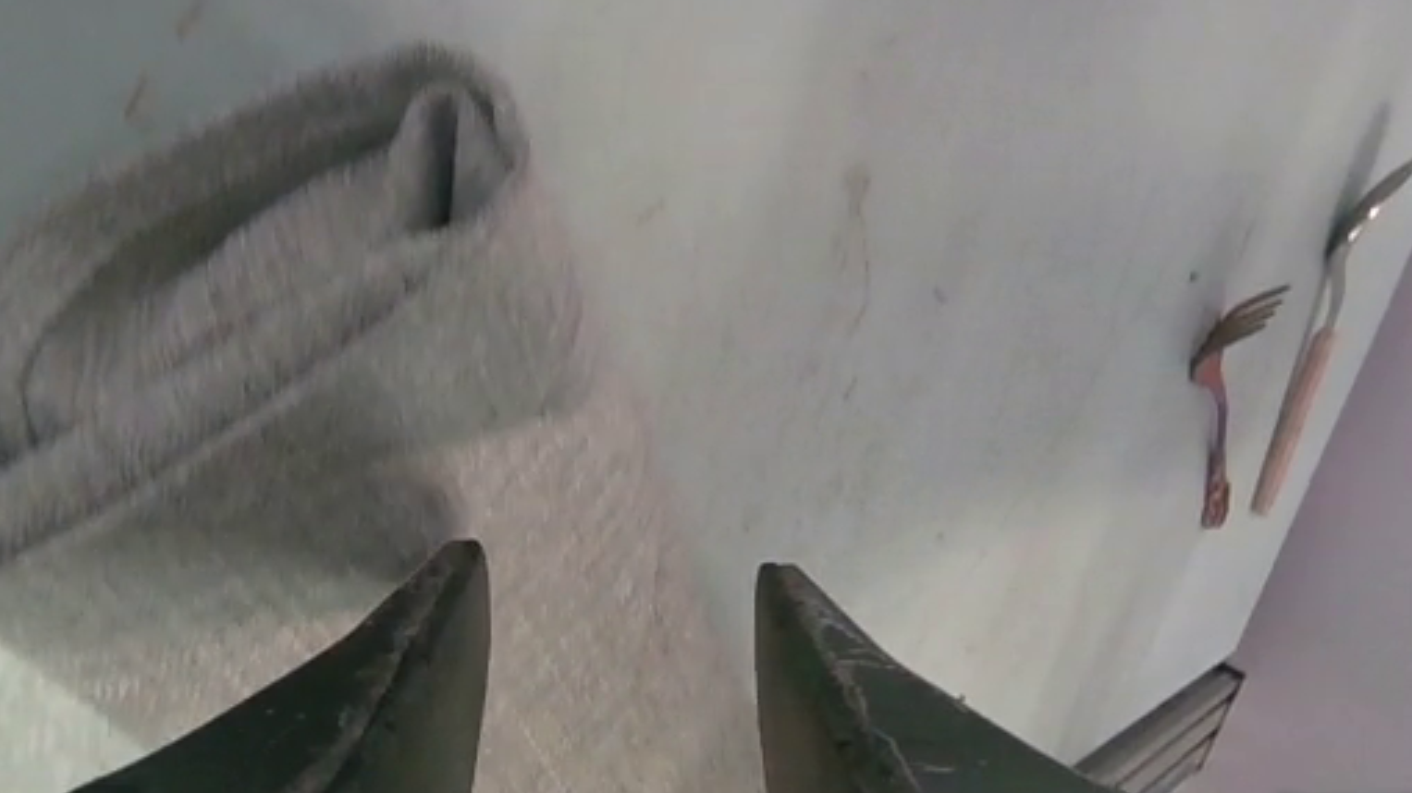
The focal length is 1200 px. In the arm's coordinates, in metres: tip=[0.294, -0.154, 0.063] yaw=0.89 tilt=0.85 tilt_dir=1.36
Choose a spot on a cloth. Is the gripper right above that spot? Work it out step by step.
Cloth: at (287, 389)
Where the gripper would land: (487, 503)
Offset right in the image: about -0.026 m
Offset up in the image: about 0.027 m
Image right, in the arm's axes = (cos(yaw), sin(yaw)) = (cos(0.89), sin(0.89)) = (0.629, 0.777)
Image up, in the arm's axes = (-sin(yaw), cos(yaw)) = (-0.777, 0.629)
Move = offset right * image right + offset up * image up = -0.026 * (0.629, 0.777) + 0.027 * (-0.777, 0.629) = (-0.037, -0.003) m
Goal = tip + move = (0.294, -0.154) + (-0.037, -0.003) = (0.257, -0.157) m
Distance to move = sqrt((-0.037)^2 + (-0.003)^2) = 0.037 m
Lined up (within 0.02 m)? 0.037 >= 0.02, so no
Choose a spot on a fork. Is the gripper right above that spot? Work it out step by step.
Fork: at (1252, 314)
Where the gripper would land: (487, 503)
Offset right in the image: about 0.391 m
Offset up in the image: about -0.106 m (measured in the arm's xy plane; from this camera angle, the point appears above the landing spot)
Image right, in the arm's axes = (cos(yaw), sin(yaw)) = (cos(0.89), sin(0.89)) = (0.629, 0.777)
Image up, in the arm's axes = (-sin(yaw), cos(yaw)) = (-0.777, 0.629)
Move = offset right * image right + offset up * image up = 0.391 * (0.629, 0.777) + (-0.106) * (-0.777, 0.629) = (0.328, 0.237) m
Goal = tip + move = (0.294, -0.154) + (0.328, 0.237) = (0.622, 0.083) m
Distance to move = sqrt(0.328^2 + 0.237^2) = 0.405 m
Lined up (within 0.02 m)? 0.405 >= 0.02, so no
